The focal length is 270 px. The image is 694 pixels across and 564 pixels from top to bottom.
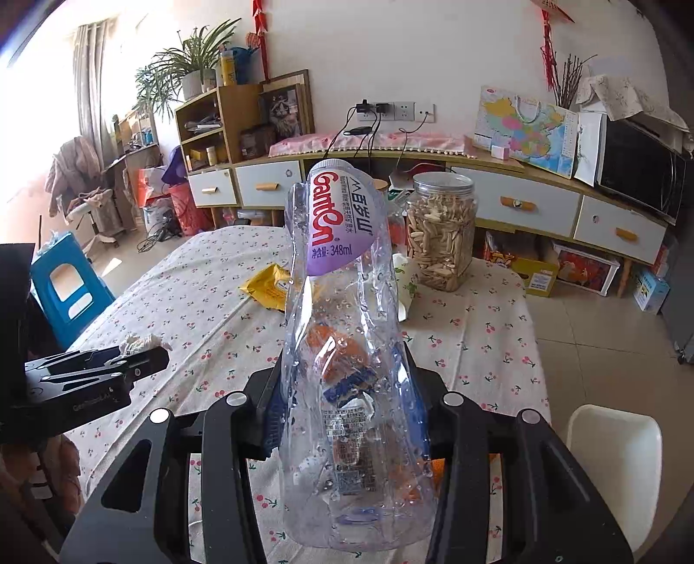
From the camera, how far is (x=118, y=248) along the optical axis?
1.640 meters

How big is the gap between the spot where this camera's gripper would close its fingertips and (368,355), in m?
0.047

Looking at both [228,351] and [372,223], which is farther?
[228,351]

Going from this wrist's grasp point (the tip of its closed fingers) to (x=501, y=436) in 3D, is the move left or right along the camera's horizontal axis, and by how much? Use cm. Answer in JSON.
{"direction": "right", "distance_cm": 4.4}

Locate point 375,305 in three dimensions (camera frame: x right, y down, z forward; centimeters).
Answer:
(1.0, 0.8, 9.5)

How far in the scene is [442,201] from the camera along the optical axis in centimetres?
30.9

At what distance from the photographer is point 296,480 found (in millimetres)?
66

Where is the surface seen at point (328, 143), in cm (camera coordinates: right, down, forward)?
(-7.1, -53.5, 92.4)

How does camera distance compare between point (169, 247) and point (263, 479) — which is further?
point (169, 247)

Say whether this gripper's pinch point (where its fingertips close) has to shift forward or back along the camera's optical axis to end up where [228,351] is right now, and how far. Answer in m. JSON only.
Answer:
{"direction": "forward", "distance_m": 0.176}

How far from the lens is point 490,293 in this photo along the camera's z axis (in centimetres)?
34.6

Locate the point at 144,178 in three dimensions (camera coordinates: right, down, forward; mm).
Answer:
(-1555, -801, 1500)

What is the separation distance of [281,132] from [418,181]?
114.9 centimetres

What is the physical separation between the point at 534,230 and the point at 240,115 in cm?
134.0

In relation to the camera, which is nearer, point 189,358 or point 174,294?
point 189,358

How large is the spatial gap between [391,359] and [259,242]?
501mm

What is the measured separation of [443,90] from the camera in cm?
81.7

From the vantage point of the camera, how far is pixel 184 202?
4.546 feet

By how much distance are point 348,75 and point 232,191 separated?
0.767 m

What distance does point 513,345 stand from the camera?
273 mm

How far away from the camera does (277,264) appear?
42.2 cm

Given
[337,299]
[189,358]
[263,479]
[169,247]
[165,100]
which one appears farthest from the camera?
[169,247]

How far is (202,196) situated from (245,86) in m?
0.635

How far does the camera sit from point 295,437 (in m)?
0.074

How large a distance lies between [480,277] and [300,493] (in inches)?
15.50

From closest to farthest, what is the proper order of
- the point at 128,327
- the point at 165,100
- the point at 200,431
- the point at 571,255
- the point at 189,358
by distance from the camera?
the point at 200,431 < the point at 189,358 < the point at 128,327 < the point at 571,255 < the point at 165,100

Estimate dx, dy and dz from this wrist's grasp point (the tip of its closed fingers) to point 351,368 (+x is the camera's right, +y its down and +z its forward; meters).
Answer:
(0.000, -0.010, -0.047)
